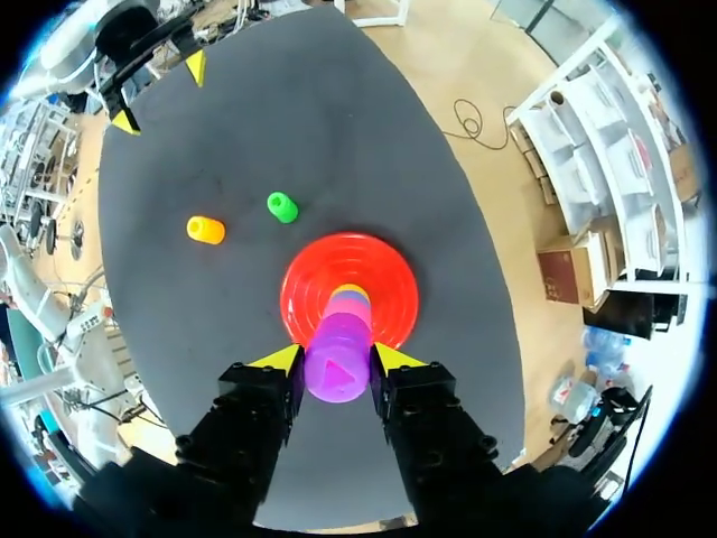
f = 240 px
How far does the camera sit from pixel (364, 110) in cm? 29.6 cm or so.
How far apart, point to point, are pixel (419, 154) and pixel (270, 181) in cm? That's roughly 20.9 cm.
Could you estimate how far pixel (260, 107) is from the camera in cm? 30.0 cm or so.
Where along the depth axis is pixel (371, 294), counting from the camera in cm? 27.5 cm or so.
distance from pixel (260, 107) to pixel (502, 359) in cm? Approximately 55.0 cm.
